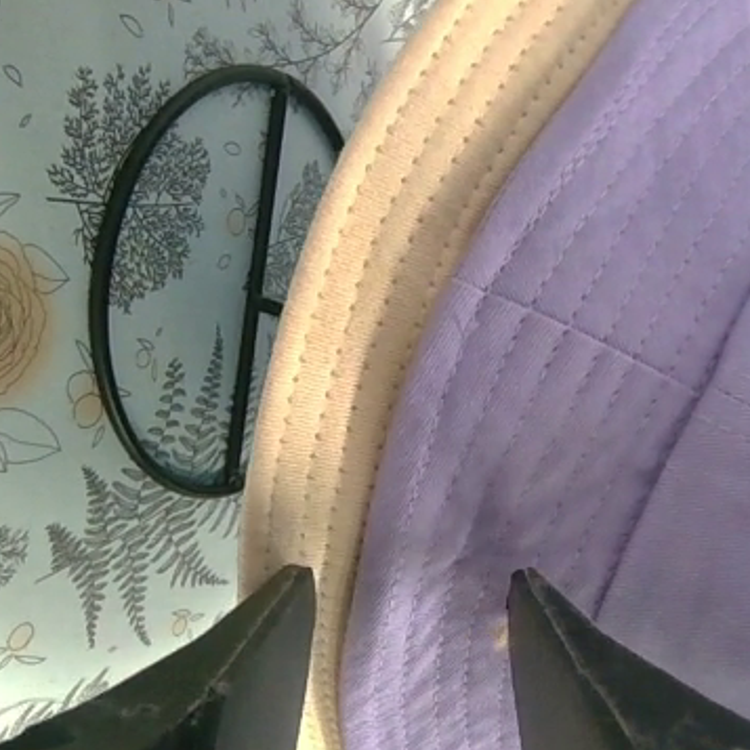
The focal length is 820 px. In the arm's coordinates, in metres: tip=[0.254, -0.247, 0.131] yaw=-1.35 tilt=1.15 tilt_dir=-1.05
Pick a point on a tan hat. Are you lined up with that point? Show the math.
Tan hat: at (509, 40)
Going straight down, the gripper lands at: (357, 564)
Error right in the image ≈ 0.039 m
Error up in the image ≈ 0.083 m
Image right, in the arm's axes = (cos(yaw), sin(yaw)) = (cos(-1.35), sin(-1.35)) = (0.219, -0.976)
Image up, in the arm's axes = (-sin(yaw), cos(yaw)) = (0.976, 0.219)
Move = error right × image right + error up × image up = 0.039 × (0.219, -0.976) + 0.083 × (0.976, 0.219) = (0.090, -0.020) m
Target = tip + move = (0.254, -0.247) + (0.090, -0.020) = (0.344, -0.267) m
Distance to move = √(0.090² + (-0.020)²) = 0.092 m
Lined up (within 0.02 m)? 0.092 ≥ 0.02, so no
